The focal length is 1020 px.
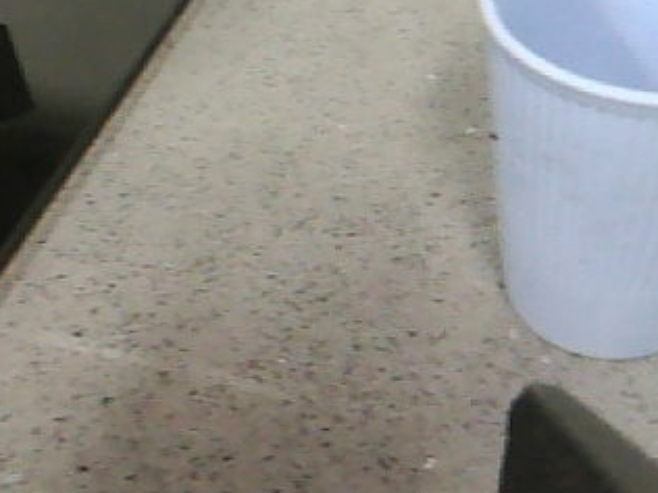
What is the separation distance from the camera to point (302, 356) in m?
0.31

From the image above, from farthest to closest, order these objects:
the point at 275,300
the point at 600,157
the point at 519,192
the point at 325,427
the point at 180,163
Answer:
the point at 180,163
the point at 275,300
the point at 325,427
the point at 519,192
the point at 600,157

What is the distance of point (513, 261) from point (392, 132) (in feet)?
0.33

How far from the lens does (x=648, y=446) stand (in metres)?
0.28

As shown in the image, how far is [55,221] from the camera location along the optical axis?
355mm

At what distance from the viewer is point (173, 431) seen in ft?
0.96

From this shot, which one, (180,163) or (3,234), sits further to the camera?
(180,163)

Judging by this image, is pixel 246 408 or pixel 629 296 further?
pixel 246 408

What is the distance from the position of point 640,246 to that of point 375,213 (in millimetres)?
111

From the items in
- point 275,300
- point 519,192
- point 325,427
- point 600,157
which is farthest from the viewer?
point 275,300

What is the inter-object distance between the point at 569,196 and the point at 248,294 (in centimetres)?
11.8

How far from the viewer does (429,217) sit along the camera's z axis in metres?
0.35

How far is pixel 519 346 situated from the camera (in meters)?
0.31

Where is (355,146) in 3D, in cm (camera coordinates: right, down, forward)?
(1.0, -3.7, 37.2)

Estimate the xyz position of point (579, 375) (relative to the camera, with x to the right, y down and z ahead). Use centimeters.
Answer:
(7.1, 3.6, 30.0)

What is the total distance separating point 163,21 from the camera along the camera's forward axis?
42.0 cm

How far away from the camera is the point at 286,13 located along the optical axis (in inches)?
17.06

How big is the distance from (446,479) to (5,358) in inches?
5.48

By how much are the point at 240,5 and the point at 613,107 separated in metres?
0.25

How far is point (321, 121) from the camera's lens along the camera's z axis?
384 mm

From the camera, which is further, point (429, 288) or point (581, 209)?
point (429, 288)

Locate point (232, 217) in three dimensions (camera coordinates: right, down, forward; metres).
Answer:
(-0.034, -0.010, 0.351)

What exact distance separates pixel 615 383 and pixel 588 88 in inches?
4.33
